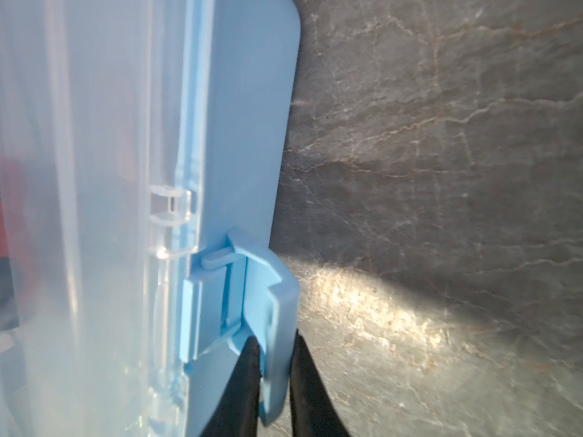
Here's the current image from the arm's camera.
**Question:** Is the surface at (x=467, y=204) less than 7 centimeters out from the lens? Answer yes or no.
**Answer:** no

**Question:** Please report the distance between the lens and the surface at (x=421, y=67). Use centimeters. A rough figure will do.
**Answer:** approx. 10 centimeters

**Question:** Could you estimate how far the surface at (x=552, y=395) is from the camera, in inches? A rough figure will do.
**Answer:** approx. 4 inches

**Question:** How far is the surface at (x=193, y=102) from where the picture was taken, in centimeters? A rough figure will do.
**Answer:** approx. 7 centimeters

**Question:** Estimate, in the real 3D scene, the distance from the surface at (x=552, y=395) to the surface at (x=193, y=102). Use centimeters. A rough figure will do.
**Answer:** approx. 16 centimeters

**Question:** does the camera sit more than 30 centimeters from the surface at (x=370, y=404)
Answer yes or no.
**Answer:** no

